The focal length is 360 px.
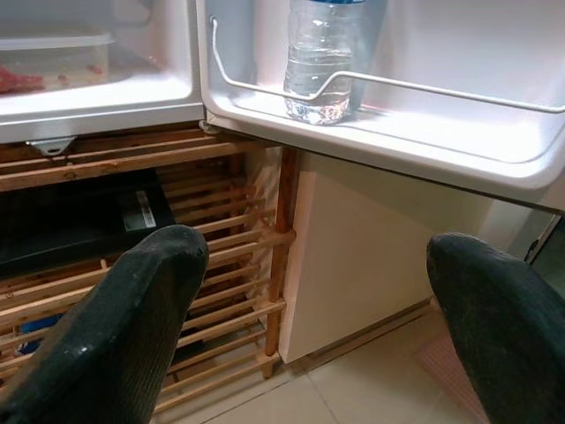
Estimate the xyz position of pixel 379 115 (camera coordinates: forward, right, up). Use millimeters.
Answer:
(350, 93, 94)

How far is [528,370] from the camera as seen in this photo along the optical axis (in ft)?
0.206

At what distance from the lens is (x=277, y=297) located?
79.0 cm

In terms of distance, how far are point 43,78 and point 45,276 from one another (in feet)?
0.911

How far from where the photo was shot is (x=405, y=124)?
1.099ft

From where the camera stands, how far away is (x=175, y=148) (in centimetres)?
48.3

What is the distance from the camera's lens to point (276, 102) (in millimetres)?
374

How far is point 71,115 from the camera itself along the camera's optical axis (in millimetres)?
443

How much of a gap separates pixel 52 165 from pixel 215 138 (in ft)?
0.656

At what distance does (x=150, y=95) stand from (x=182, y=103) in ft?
0.147

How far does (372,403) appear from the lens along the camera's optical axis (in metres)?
0.881

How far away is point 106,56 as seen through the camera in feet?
1.646

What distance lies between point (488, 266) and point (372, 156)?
262mm

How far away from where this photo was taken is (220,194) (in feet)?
2.461

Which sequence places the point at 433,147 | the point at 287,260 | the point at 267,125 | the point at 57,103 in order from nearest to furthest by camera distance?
the point at 433,147, the point at 267,125, the point at 57,103, the point at 287,260

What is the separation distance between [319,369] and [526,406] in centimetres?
95.7

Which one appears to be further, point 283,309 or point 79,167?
point 283,309

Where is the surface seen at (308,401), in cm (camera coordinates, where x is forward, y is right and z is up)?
(87.7, 6.1, -46.5)

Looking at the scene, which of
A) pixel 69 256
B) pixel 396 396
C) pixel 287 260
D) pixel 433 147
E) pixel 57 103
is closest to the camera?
pixel 433 147

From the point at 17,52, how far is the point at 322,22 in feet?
1.280

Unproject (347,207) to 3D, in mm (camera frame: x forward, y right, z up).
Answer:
(674, 119, 9)

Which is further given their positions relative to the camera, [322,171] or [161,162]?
[322,171]
